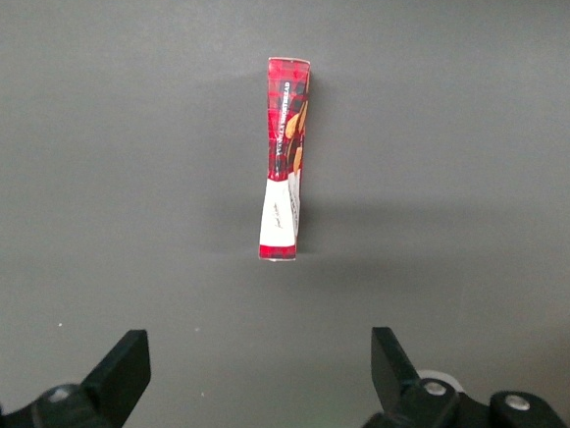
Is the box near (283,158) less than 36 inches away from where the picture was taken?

Yes

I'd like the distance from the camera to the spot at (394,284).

21.1 inches

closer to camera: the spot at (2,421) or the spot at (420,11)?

The spot at (2,421)

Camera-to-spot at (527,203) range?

19.9 inches

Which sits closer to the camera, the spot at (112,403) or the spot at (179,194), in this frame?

The spot at (112,403)

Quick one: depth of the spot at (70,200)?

20.2 inches

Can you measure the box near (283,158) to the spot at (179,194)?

7.4 inches

